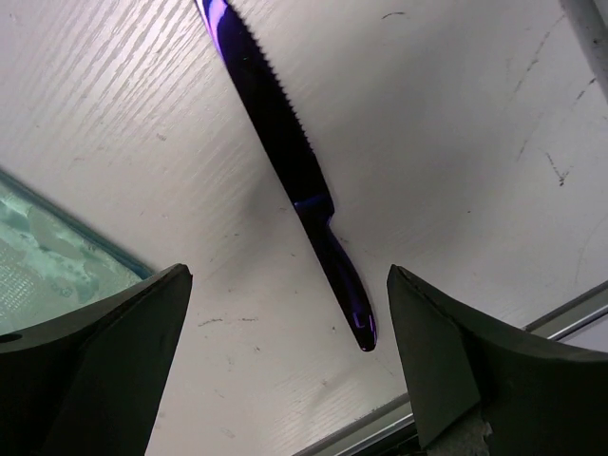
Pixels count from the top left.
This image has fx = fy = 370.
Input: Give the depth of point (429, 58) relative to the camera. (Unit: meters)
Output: Roughly 0.157m.
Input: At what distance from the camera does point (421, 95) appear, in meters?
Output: Somewhere near 0.164m.
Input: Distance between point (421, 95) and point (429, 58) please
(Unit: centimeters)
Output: I'd say 1.5cm.
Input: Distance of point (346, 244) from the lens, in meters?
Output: Around 0.201m.
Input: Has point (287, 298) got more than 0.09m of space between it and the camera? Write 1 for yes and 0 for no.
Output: 1
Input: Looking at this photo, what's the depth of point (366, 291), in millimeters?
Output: About 219mm.
